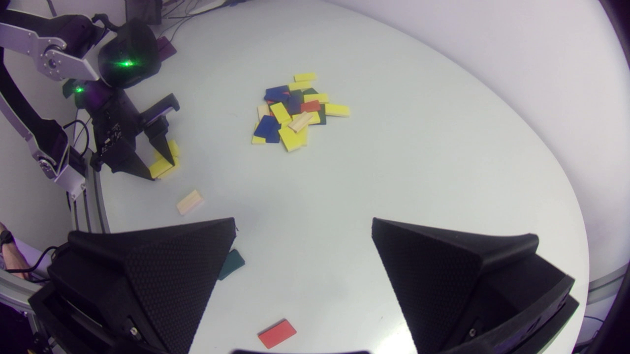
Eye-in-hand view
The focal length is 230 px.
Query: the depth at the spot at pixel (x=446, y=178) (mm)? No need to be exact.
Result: 305
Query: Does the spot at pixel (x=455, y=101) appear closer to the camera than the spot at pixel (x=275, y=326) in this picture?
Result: No.
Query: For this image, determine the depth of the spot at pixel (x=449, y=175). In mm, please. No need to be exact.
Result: 307
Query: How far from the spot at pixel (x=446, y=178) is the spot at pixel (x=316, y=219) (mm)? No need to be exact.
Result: 214
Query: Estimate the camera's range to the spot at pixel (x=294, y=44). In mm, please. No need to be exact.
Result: 501
